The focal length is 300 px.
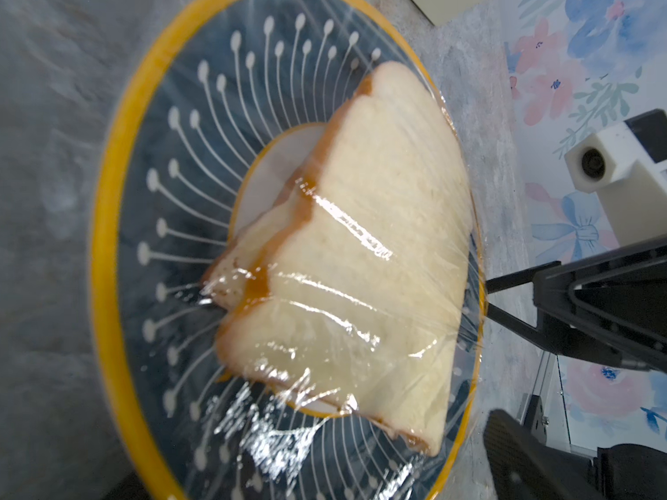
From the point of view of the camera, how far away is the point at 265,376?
7.8 centimetres

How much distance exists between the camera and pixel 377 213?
0.331 feet

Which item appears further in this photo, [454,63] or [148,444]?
[454,63]

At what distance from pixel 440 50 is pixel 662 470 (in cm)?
43.2

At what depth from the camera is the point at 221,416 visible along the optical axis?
0.087m

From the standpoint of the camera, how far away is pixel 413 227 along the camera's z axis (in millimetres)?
111

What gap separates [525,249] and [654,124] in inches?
12.89

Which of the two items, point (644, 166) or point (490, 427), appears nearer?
point (490, 427)

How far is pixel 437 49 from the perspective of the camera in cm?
27.1

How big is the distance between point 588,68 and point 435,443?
1.959ft

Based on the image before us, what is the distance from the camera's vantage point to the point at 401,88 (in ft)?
0.375

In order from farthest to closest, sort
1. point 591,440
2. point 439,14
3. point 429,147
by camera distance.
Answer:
1. point 591,440
2. point 439,14
3. point 429,147

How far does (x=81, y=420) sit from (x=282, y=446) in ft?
0.185

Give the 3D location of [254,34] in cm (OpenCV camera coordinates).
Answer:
(-2.6, -6.8, 10.2)

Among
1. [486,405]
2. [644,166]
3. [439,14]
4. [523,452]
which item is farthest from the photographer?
[486,405]

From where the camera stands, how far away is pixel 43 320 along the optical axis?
3.08 inches

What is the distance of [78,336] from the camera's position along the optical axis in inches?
3.24

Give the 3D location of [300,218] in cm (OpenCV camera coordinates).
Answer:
(-0.9, -0.9, 8.8)

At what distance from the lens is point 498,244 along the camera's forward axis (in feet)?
1.186

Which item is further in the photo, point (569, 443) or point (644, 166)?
point (569, 443)

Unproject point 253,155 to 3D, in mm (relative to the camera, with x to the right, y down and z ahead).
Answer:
(-27, -31, 105)

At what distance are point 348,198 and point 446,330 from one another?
0.222 ft

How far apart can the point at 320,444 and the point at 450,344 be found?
0.208ft
